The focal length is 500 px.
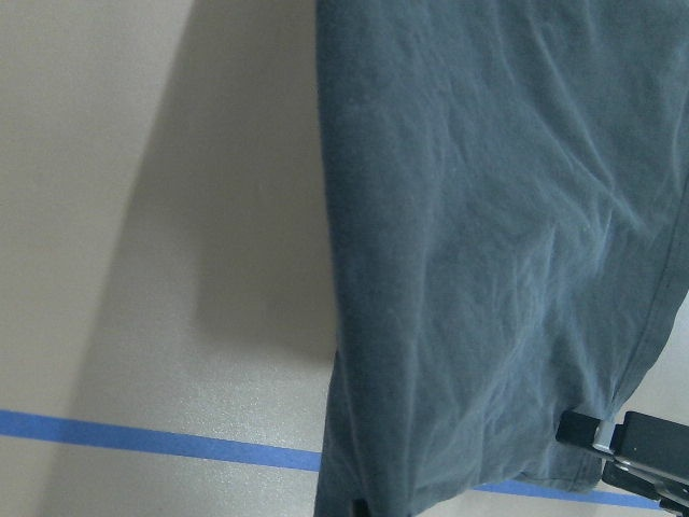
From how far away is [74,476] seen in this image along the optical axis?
0.673ft

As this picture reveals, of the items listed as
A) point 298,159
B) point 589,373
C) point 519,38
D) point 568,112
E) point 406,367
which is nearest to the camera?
point 406,367

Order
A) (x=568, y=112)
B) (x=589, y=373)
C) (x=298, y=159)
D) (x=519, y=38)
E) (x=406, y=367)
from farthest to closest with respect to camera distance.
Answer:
1. (x=589, y=373)
2. (x=568, y=112)
3. (x=519, y=38)
4. (x=298, y=159)
5. (x=406, y=367)

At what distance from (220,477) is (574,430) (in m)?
0.216

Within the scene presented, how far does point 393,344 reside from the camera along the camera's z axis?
0.178 m

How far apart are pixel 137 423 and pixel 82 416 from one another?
0.022 m

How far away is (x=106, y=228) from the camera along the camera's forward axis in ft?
0.642

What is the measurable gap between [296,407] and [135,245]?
109 millimetres

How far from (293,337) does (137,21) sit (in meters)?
0.146

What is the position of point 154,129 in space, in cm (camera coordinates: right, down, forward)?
(-7.5, -5.2, 19.7)

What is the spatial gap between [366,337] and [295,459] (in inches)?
4.40

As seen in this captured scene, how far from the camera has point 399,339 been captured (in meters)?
0.182

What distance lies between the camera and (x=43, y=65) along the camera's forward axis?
0.178 m

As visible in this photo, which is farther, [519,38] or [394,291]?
[519,38]

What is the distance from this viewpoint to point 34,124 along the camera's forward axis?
180 millimetres

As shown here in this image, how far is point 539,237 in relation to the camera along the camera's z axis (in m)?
0.266

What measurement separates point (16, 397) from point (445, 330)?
0.177 m

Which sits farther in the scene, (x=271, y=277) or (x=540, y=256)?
(x=540, y=256)

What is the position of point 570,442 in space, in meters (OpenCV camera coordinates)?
(0.141, 0.113, 0.313)

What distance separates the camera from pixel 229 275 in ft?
0.713

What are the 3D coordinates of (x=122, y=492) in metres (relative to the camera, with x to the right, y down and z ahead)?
(-0.096, 0.100, 0.215)

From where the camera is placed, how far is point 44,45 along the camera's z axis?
17.7 cm

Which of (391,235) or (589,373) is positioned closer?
(391,235)
